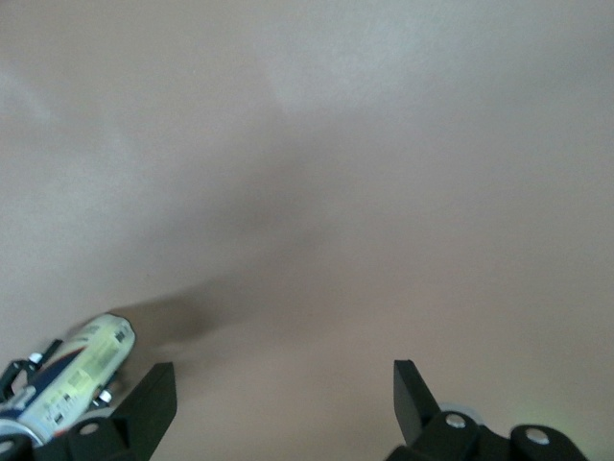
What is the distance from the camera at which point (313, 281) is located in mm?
543

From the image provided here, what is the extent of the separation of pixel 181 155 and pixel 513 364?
588mm

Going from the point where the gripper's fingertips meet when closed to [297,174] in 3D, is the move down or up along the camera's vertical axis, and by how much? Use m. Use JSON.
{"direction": "up", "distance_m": 0.136}

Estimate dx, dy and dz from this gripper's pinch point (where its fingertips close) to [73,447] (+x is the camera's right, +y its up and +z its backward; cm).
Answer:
(-5.4, 0.0, 6.2)

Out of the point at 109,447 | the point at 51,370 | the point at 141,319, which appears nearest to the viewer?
the point at 109,447

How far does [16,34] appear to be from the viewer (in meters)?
0.44

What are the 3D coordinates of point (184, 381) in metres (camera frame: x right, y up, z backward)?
(-0.208, -0.250, -0.617)

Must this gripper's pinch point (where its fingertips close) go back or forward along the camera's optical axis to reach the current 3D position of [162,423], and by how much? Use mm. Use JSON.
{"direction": "back", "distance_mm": 26}

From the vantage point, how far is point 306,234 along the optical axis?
51.8 cm

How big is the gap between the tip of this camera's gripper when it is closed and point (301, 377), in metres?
0.48

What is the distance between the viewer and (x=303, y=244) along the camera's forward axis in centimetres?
52.3

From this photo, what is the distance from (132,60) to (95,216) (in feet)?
0.72

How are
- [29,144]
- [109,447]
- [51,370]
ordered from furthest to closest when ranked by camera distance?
[29,144] → [51,370] → [109,447]

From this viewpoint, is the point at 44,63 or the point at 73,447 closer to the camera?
the point at 73,447

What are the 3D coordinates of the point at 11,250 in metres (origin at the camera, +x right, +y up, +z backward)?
(-0.438, -0.027, -0.540)

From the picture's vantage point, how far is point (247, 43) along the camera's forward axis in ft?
1.43

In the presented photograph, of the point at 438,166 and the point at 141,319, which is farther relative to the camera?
the point at 141,319

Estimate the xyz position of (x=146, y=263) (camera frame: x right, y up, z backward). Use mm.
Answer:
(-239, -46, -542)

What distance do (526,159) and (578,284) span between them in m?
0.21

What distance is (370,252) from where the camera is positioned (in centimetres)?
52.4

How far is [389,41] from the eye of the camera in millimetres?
431

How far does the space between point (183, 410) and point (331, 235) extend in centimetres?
41.1

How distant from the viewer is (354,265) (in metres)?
0.53

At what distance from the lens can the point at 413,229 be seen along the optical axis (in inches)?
20.07

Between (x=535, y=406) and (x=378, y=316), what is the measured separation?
0.32 m

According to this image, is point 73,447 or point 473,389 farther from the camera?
point 473,389

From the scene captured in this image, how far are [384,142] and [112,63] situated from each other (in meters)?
0.35
